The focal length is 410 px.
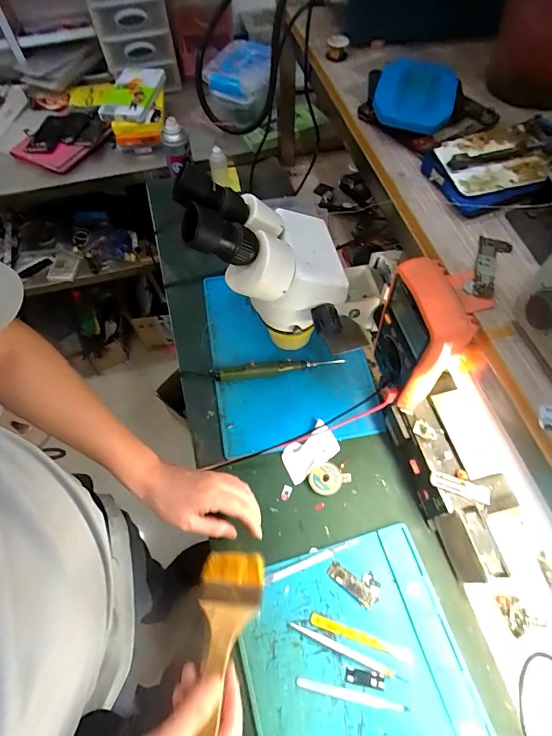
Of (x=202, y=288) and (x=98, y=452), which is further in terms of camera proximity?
(x=202, y=288)

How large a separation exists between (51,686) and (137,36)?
3.740 ft

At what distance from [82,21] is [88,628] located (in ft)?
4.019

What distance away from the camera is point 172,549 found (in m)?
1.216

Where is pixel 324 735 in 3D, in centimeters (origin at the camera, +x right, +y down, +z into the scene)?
(5.3, 40.2, 44.3)

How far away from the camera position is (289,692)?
0.462m

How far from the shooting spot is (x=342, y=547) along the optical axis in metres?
0.533

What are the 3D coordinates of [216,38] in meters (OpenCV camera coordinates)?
(-0.141, -0.782, 0.964)

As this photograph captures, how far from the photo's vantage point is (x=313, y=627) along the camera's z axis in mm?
490

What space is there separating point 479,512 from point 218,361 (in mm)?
424

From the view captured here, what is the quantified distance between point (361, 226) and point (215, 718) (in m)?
0.768

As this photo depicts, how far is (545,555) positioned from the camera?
52.1 centimetres

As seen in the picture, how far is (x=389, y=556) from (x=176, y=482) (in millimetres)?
292

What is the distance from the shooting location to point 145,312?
1.404m

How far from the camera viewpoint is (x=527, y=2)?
35.7cm

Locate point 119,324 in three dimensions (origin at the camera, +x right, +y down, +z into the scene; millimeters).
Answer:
(-564, -158, 1464)

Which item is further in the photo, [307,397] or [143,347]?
[143,347]

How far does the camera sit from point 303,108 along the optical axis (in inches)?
34.23

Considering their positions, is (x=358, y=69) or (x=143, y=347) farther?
(x=143, y=347)

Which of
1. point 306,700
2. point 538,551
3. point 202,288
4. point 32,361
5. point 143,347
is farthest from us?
point 143,347

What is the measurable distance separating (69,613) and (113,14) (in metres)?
1.090

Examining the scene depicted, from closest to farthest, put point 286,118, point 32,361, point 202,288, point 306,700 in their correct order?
point 32,361
point 306,700
point 202,288
point 286,118

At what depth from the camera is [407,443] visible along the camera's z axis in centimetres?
57.6
